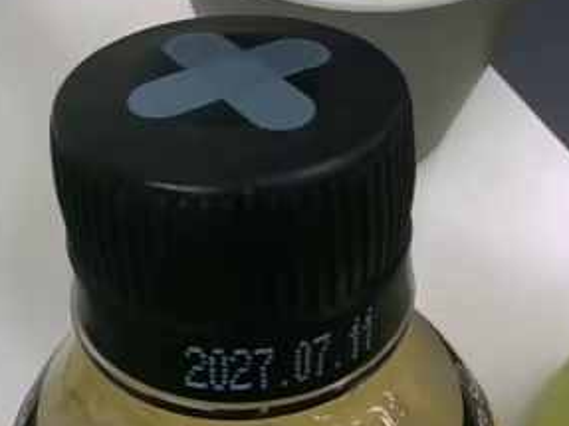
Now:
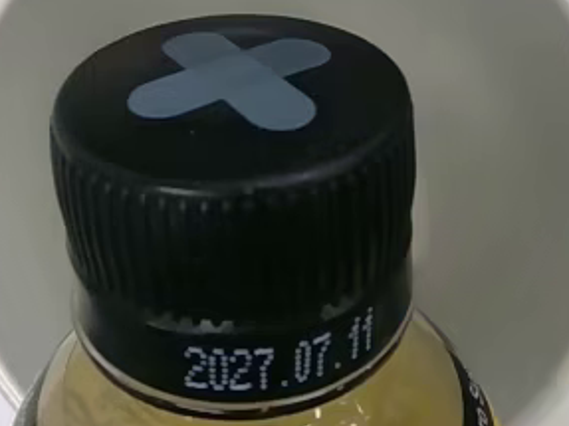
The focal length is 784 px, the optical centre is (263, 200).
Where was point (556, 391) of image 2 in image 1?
out of view
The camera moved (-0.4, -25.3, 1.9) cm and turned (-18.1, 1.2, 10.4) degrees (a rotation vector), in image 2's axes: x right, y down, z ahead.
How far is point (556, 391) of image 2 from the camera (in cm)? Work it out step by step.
In image 1: out of view, so can't triangulate
Depth by eye ≈ 22.0 cm
